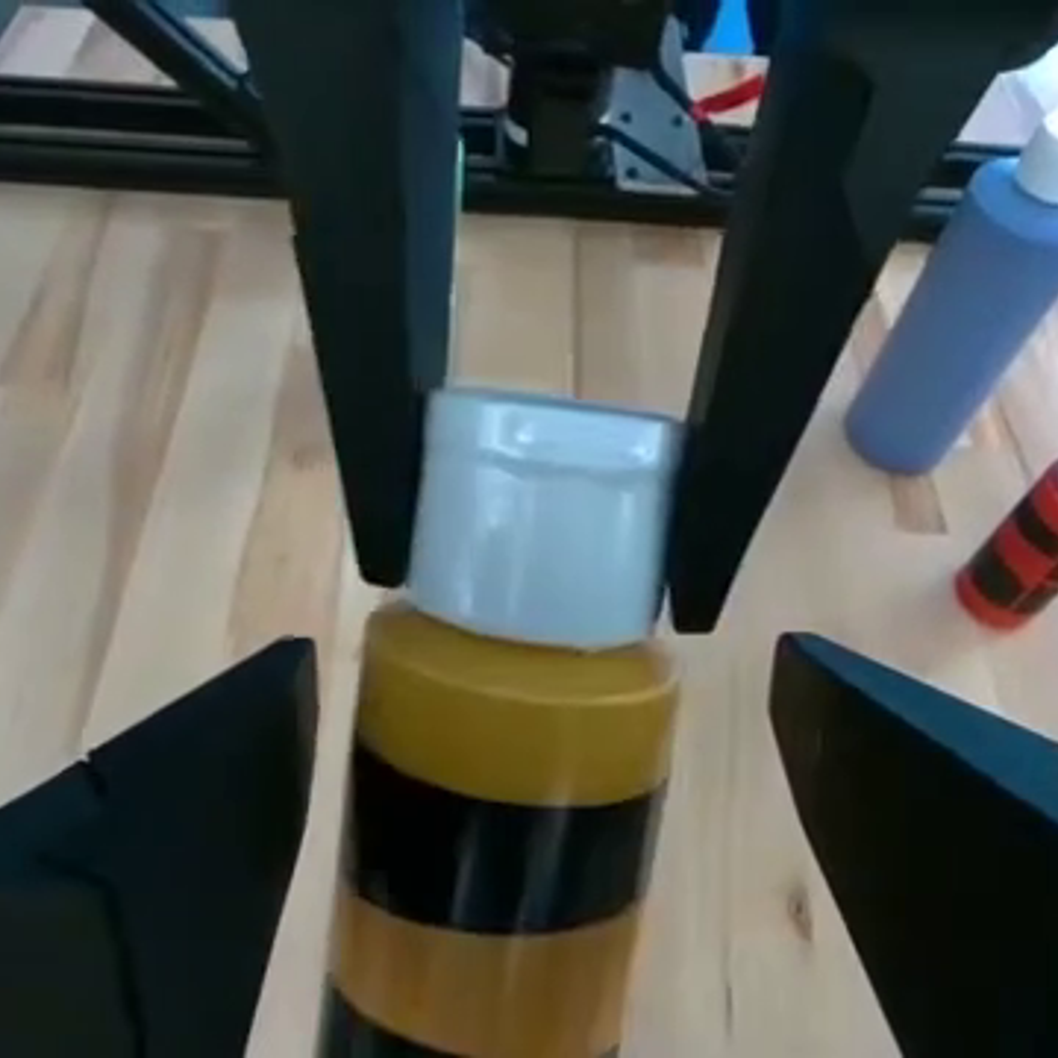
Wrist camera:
is the white cap located at (545, 501) thinner than 10 millimeters across
[A] Yes
[B] No
B
Estimate how far the white cap located at (545, 501) lies from the blue-grey cylinder located at (1015, 248) in the physical scene.
[A] 183 millimeters
[B] 1077 millimeters
[C] 330 millimeters
[D] 596 millimeters
C
width of the blue-grey cylinder?
[A] 31 millimeters
[B] 47 millimeters
[C] 21 millimeters
[D] 70 millimeters
B
Order the white cap located at (545, 501) and the blue-grey cylinder by distance to the camera: which is closest?
[A] the blue-grey cylinder
[B] the white cap
B
